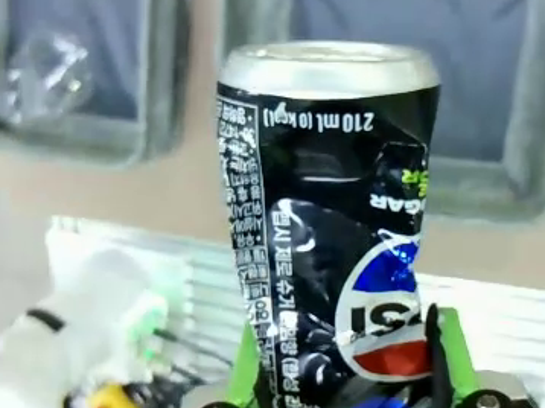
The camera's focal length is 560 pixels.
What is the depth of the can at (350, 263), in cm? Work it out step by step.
Real size ≈ 3.7 cm
Endpoints: (237, 260), (413, 265)
Apparent size = √((413 − 237)² + (265 − 260)²) = 176 px
Depth = focal length × real size ÷ apparent size = 560 × 3.7 ÷ 176 = 11.8 cm
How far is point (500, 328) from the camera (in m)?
0.709
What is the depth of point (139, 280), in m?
0.775
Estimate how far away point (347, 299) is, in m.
0.114
